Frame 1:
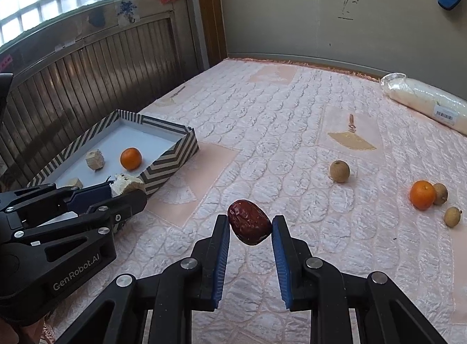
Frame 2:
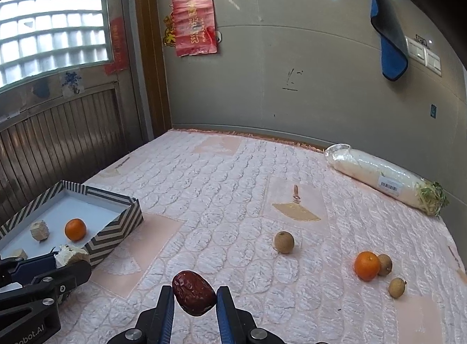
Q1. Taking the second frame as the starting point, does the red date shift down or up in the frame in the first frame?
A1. up

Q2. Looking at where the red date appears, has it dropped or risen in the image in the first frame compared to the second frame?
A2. risen

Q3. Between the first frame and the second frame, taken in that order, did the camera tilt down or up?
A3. up

